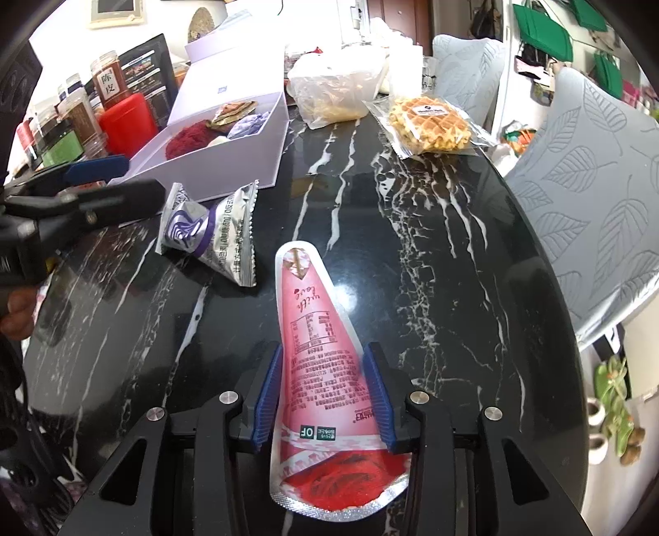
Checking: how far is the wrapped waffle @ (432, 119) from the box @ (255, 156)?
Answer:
18.0 cm
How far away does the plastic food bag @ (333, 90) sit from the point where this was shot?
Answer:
27.4 cm
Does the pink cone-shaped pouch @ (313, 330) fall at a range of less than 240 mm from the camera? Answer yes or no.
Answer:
Yes
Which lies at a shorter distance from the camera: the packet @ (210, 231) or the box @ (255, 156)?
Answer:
The packet
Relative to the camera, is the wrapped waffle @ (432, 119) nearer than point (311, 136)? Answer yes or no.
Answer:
Yes
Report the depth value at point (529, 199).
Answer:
35.6 cm
